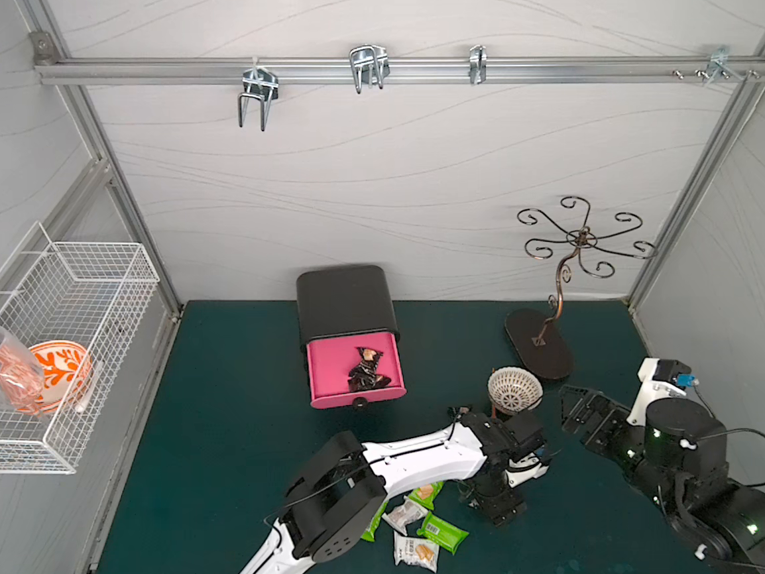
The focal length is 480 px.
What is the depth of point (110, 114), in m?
0.905
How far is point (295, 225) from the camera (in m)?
1.100
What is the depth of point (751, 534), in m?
0.450
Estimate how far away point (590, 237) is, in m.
0.911
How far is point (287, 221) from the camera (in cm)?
109.1
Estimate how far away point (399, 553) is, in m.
0.827
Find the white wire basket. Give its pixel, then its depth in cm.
(52, 335), 75.5 cm
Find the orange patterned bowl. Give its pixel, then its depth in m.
(66, 366), 0.687 m
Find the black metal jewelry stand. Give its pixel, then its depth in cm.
(548, 358), 111.0 cm
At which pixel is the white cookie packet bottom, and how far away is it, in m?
(415, 551), 0.827 m
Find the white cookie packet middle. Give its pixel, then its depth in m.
(409, 512), 0.875 m
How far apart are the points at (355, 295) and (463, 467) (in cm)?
52.1
